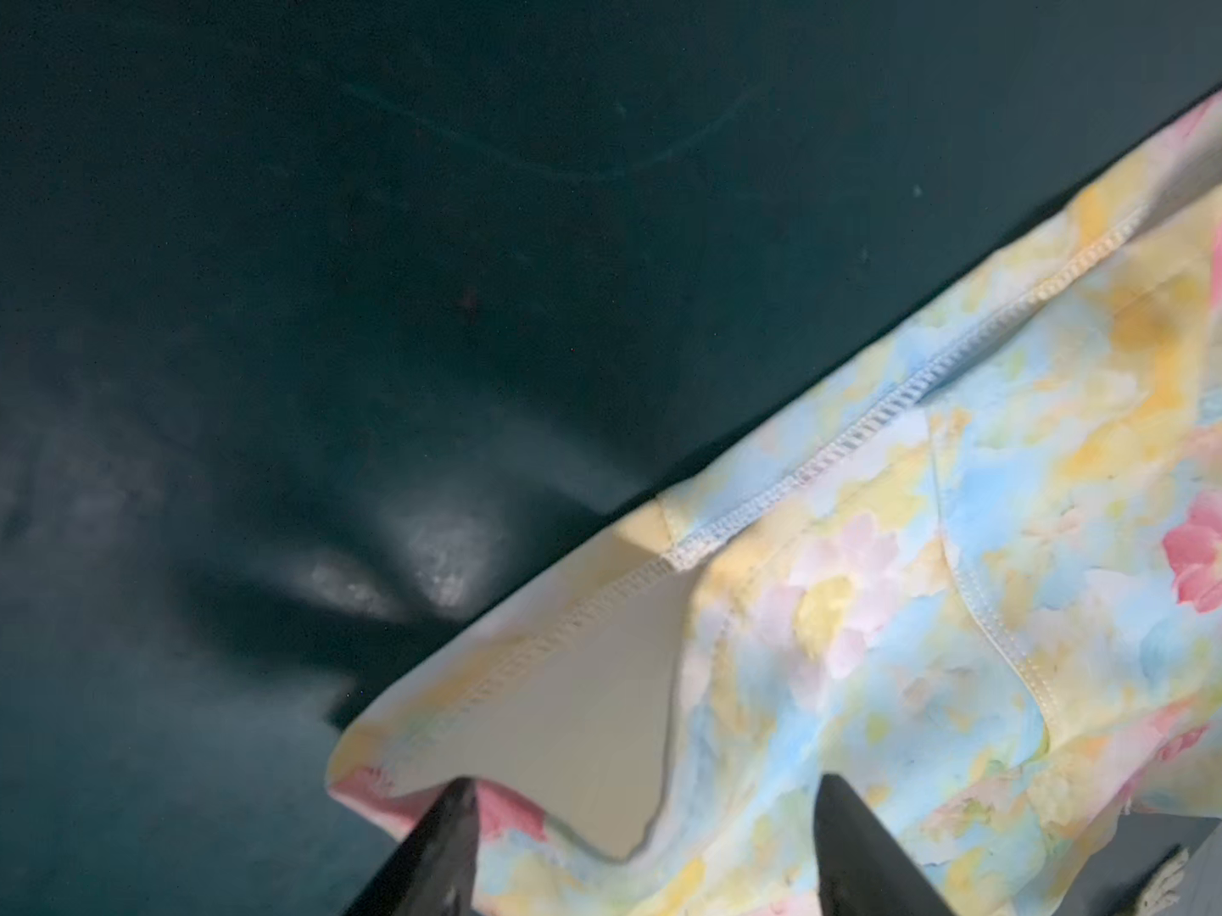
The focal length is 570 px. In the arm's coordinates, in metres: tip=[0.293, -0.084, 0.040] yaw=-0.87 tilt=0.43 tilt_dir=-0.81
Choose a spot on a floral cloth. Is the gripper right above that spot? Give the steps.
Floral cloth: at (1074, 560)
Spot straight below the gripper: (575, 687)
Gap right in the image ≈ 0.149 m
Gap up in the image ≈ -0.002 m
Image right, in the arm's axes = (cos(yaw), sin(yaw)) = (cos(-0.87), sin(-0.87)) = (0.645, -0.764)
Image up, in the arm's axes = (-sin(yaw), cos(yaw)) = (0.764, 0.645)
Move = gap right · image right + gap up · image up = 0.149 · (0.645, -0.764) + (-0.002) · (0.764, 0.645) = (0.095, -0.115) m
Target = tip + move = (0.293, -0.084) + (0.095, -0.115) = (0.388, -0.199) m
Distance to move = √(0.095² + (-0.115)²) = 0.149 m
Lined up (within 0.02 m)? 0.149 ≥ 0.02, so no
